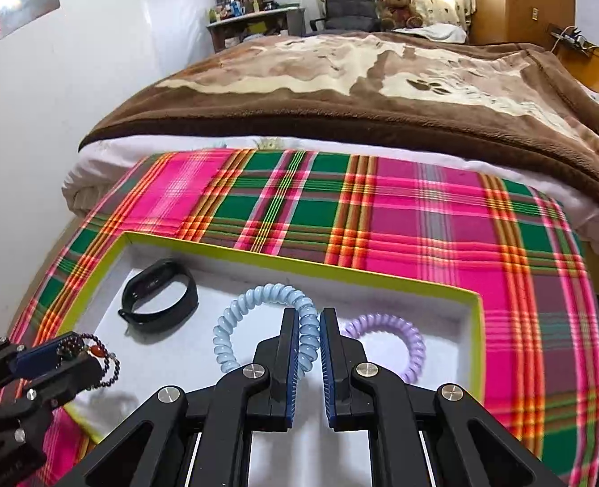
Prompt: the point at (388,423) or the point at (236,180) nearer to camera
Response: The point at (388,423)

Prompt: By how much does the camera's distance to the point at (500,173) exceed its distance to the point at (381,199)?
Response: 71 mm

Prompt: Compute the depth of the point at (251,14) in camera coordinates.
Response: 1657 mm

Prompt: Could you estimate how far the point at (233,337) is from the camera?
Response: 169 mm

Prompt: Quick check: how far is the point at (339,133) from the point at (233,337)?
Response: 333 mm

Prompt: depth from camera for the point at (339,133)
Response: 389 mm

